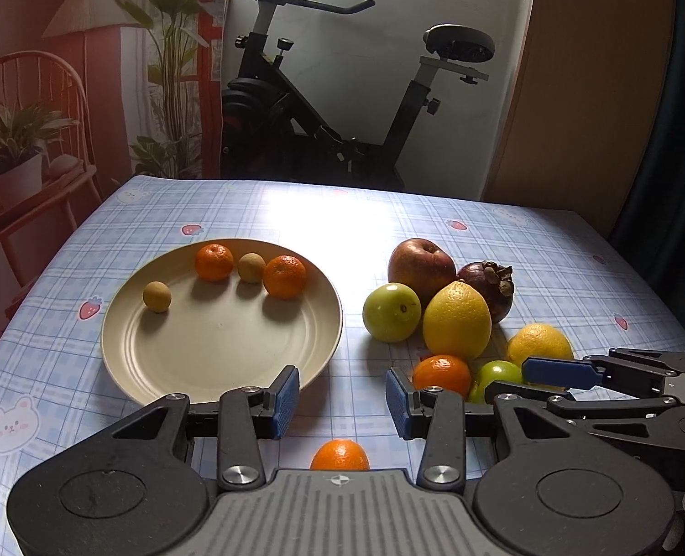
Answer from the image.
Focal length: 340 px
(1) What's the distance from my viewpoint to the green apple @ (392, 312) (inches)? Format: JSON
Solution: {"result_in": 10.0}
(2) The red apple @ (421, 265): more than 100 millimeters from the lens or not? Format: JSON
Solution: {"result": true}
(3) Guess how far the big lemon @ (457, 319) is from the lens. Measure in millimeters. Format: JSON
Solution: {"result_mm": 241}
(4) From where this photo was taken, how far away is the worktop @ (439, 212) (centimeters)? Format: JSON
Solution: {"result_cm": 48.5}
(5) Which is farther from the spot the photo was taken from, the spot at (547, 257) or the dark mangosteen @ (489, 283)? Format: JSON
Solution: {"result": "spot at (547, 257)"}
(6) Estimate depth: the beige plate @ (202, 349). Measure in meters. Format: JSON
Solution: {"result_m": 0.245}
